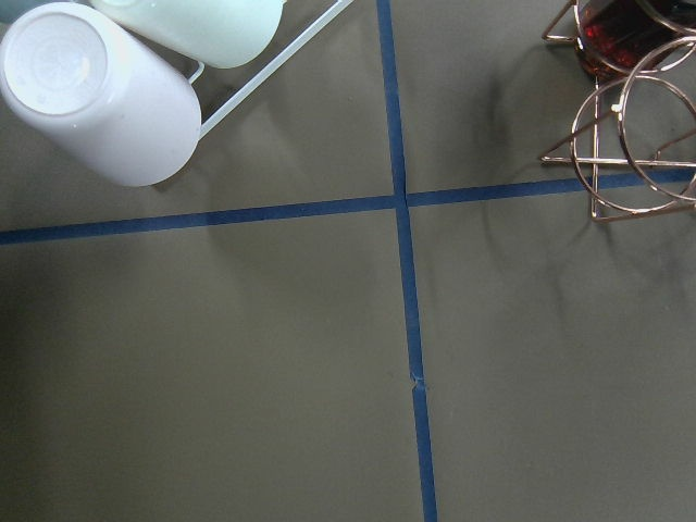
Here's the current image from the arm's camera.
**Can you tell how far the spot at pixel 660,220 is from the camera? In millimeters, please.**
374 mm.

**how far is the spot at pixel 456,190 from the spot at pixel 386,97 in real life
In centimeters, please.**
9 cm.

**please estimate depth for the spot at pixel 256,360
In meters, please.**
0.38 m.

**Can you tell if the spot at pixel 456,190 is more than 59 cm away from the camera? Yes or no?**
No.

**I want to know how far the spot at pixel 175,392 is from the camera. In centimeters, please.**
38 cm.

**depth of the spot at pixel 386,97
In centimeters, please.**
38 cm.

